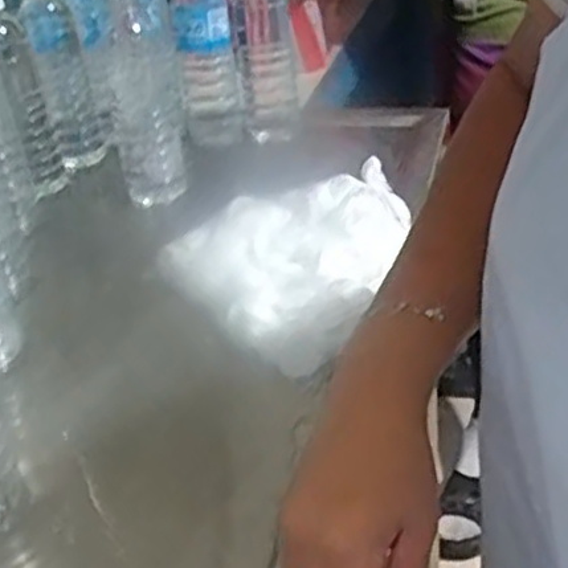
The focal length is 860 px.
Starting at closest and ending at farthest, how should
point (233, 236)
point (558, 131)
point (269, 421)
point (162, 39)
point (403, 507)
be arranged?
point (558, 131) → point (403, 507) → point (269, 421) → point (233, 236) → point (162, 39)

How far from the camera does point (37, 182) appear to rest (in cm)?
89.8

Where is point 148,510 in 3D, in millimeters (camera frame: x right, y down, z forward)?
(-86, 144, 547)

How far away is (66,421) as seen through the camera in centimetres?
61.7

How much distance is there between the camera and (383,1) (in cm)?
151.0

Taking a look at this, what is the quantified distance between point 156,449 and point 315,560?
0.235 m

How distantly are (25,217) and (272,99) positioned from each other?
11.57 inches

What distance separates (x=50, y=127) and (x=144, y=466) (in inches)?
18.84

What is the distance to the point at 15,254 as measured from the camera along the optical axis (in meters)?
0.764

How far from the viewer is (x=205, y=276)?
0.728 m

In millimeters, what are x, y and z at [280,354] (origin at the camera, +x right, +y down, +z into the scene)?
(-3, 52, 636)

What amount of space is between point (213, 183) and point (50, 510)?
0.490 meters

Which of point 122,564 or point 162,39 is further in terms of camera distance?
point 162,39

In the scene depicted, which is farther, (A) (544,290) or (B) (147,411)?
(B) (147,411)

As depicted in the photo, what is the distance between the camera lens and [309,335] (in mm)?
641

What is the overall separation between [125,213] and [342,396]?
1.800 feet

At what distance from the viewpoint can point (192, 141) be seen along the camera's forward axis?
954 mm

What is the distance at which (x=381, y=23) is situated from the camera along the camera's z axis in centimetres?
150.8

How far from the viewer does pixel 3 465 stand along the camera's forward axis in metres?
0.572

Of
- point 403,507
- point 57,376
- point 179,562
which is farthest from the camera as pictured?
point 57,376

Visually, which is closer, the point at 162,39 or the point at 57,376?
the point at 57,376

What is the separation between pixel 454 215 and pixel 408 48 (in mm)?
1115

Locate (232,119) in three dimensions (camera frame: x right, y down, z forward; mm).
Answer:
(-58, -185, 971)
